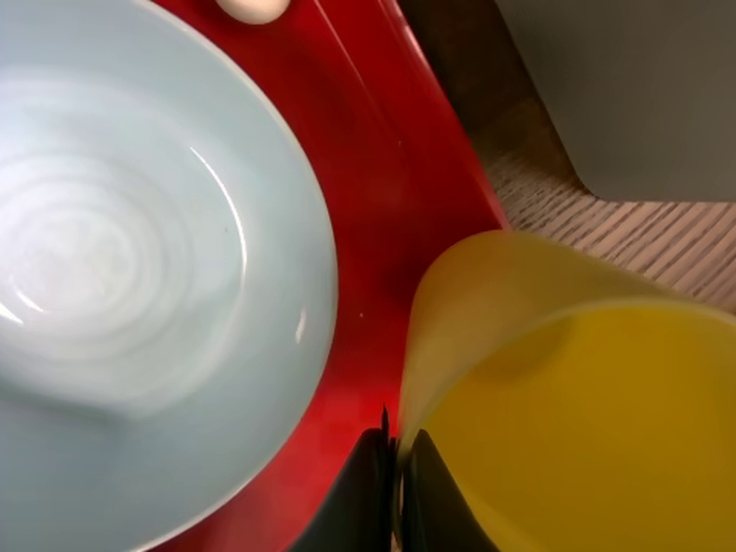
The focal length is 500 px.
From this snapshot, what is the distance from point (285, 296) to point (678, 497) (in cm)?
9.6

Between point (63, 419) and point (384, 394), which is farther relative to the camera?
point (384, 394)

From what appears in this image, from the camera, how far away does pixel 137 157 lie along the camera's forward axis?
0.128 metres

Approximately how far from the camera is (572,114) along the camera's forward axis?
0.540 ft

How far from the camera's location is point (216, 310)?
140 mm

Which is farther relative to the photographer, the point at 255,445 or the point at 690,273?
the point at 690,273

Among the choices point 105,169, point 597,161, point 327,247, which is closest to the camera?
point 327,247

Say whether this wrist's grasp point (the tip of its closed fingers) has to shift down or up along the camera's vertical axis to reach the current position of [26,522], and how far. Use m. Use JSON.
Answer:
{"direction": "down", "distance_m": 0.020}

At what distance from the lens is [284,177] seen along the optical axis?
107 millimetres

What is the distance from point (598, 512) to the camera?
10.4cm

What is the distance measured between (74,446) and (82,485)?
12 mm

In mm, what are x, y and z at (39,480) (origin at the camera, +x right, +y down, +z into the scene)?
(-77, 48, 121)

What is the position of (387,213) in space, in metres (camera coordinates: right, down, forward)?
(0.006, -0.020, 0.161)

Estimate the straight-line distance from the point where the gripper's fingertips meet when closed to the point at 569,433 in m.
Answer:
0.054

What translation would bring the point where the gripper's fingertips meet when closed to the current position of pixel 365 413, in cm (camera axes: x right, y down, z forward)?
(-0.6, 1.4, 7.9)

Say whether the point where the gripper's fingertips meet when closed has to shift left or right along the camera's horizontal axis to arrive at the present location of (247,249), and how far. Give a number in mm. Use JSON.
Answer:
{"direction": "left", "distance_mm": 36}

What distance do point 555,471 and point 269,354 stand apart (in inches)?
2.97

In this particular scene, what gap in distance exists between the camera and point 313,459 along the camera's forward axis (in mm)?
172

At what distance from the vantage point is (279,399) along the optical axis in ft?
0.388

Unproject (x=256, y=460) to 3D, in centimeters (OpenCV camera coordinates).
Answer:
(-2.4, 4.1, 11.0)

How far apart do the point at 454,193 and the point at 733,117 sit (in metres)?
0.077

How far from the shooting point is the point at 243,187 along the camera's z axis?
12.4cm

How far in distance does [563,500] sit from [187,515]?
0.274 ft

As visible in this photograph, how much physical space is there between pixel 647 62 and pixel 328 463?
0.159 meters

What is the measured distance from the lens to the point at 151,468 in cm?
12.5

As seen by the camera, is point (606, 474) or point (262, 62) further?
point (262, 62)

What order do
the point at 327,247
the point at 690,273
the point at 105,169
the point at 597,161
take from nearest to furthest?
1. the point at 327,247
2. the point at 105,169
3. the point at 597,161
4. the point at 690,273
